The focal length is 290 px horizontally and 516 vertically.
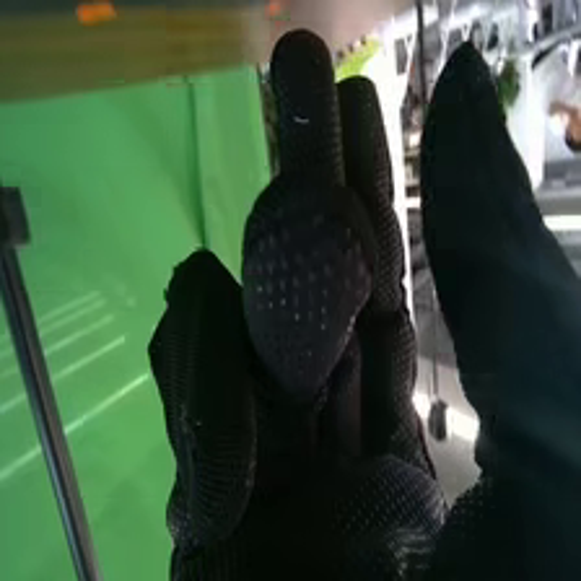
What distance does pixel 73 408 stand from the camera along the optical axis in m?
0.974

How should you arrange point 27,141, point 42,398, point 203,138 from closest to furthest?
point 42,398 < point 27,141 < point 203,138

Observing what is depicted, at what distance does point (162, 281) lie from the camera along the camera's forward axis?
3.751ft

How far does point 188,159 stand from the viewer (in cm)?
118.9

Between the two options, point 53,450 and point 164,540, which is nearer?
point 53,450

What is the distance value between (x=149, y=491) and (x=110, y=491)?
134 mm

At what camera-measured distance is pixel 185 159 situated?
118.4cm

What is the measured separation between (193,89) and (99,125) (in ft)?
1.161

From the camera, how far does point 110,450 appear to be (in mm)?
1043

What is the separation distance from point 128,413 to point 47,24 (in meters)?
1.066

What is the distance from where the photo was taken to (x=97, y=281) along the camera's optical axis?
3.309 feet

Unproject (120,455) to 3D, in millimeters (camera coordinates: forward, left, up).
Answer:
(1065, 632, -344)

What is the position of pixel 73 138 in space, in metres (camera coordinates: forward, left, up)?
(0.955, 0.722, 0.277)

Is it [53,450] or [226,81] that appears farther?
[226,81]

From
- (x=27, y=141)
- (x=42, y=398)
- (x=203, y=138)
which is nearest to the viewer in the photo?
(x=42, y=398)

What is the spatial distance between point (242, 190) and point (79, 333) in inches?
27.69

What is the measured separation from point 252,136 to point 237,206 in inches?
8.40

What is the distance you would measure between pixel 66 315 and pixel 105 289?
119 mm

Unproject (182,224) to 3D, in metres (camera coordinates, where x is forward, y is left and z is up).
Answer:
(1.183, 0.447, 0.146)

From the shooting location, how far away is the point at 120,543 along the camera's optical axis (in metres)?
1.061

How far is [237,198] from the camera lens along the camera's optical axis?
133.7cm

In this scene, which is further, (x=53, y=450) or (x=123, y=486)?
(x=123, y=486)

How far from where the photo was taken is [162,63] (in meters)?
0.293
